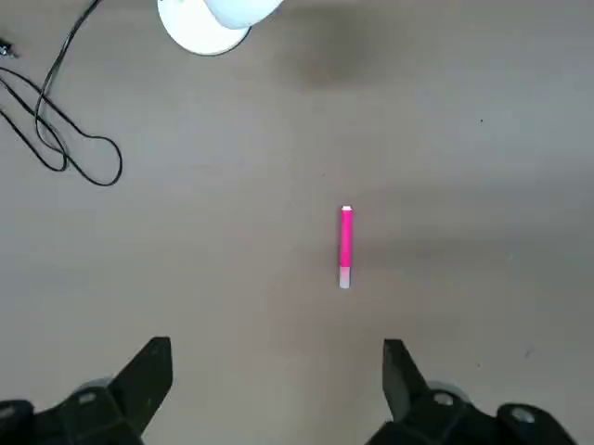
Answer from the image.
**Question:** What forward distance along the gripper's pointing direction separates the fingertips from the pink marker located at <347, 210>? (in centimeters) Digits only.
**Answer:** 41.6

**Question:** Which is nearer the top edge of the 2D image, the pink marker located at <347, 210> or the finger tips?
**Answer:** the pink marker located at <347, 210>

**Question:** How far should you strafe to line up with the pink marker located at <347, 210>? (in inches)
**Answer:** right by 3.0

